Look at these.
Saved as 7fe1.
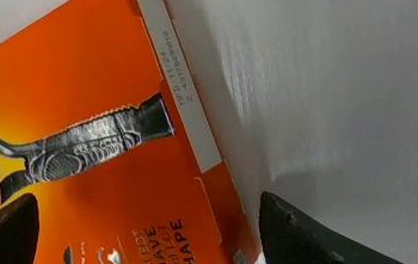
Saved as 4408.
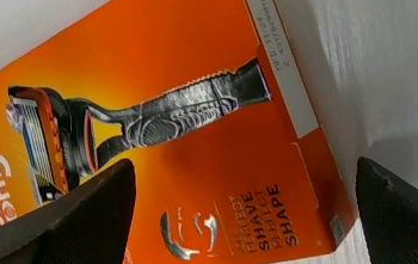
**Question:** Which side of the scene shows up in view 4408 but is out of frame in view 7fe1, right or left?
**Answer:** Left.

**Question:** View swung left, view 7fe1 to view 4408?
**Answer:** Yes.

